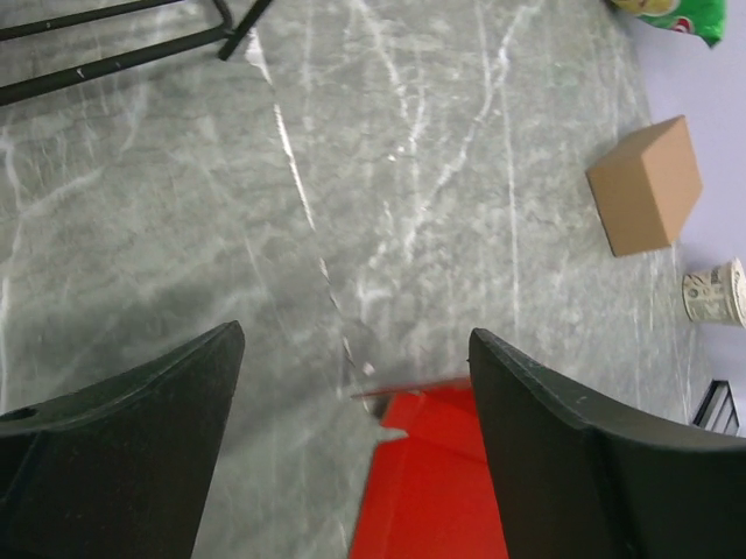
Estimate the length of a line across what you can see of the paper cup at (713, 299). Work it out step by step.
Physical size ≈ 6.9 cm
Edge pixels: (713, 268), (713, 322)
Apparent size = 322 − 268 = 54 px
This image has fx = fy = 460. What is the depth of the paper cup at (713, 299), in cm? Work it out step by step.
Distance from the camera = focal length × physical size ÷ apparent size = 460 × 6.9 ÷ 54 = 58.8 cm
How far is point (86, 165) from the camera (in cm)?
16.1
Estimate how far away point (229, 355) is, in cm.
13.8
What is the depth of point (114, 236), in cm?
16.4
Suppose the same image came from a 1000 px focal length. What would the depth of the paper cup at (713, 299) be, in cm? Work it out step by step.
Distance from the camera = focal length × physical size ÷ apparent size = 1000 × 6.9 ÷ 54 = 127.8 cm
